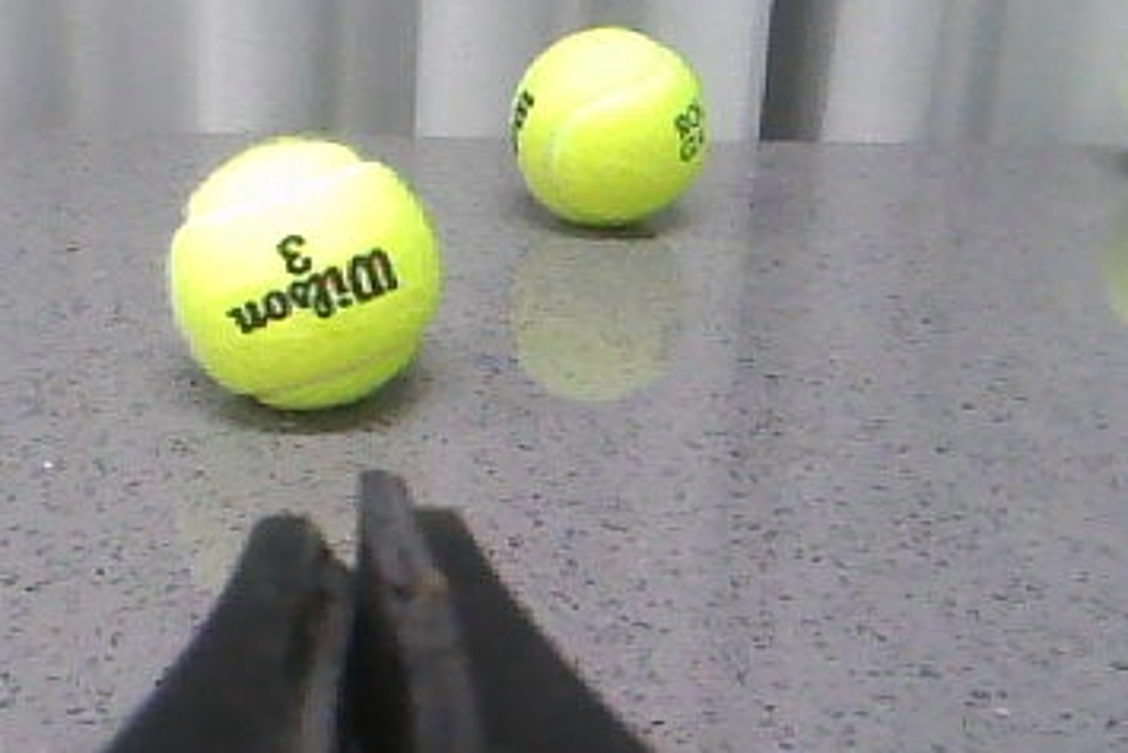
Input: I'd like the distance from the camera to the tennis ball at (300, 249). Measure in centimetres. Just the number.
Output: 36.6
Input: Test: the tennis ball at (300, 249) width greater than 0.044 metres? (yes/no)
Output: yes
